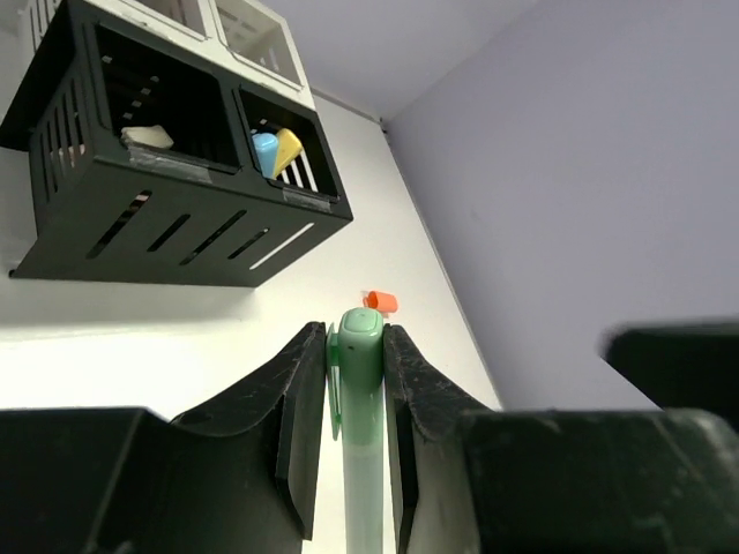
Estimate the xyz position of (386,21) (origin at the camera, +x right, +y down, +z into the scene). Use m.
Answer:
(0.019, -0.377, 0.645)

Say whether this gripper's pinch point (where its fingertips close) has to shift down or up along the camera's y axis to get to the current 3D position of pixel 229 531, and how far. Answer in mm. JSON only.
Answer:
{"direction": "down", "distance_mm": 18}

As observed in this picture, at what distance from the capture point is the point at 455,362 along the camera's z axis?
64.2 cm

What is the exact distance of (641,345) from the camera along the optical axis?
14.1 cm

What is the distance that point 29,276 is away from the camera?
0.272 m

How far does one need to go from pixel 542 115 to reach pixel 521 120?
3.3cm

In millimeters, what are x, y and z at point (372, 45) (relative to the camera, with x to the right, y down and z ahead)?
(-1, -359, 678)

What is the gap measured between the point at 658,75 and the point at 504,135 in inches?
8.81

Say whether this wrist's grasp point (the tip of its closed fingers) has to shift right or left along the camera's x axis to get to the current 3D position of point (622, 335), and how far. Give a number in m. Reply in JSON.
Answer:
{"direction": "right", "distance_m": 0.084}

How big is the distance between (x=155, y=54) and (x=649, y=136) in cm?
63.1

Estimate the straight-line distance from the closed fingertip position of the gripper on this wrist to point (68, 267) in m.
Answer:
0.223

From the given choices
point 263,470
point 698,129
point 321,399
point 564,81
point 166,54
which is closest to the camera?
point 263,470

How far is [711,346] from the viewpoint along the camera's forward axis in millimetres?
139

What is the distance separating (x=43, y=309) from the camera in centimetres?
27.5

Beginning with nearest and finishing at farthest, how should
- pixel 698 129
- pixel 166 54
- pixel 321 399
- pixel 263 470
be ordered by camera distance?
pixel 263 470, pixel 321 399, pixel 166 54, pixel 698 129

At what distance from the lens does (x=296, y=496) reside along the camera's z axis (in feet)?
0.301

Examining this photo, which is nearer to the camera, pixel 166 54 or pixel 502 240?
pixel 166 54

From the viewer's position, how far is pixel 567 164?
27.11 inches

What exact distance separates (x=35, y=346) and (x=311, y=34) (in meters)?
0.534

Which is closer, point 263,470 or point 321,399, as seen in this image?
point 263,470

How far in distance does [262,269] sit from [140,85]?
6.27 inches

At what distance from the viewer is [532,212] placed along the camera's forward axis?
0.721m

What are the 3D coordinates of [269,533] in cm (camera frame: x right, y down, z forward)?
(-1.7, 4.2, 7.6)

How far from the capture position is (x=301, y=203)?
0.307 metres

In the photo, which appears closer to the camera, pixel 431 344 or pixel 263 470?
pixel 263 470

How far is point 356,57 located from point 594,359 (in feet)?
1.912

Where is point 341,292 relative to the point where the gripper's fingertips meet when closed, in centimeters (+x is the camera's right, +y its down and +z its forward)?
(-3.0, -0.6, 36.4)
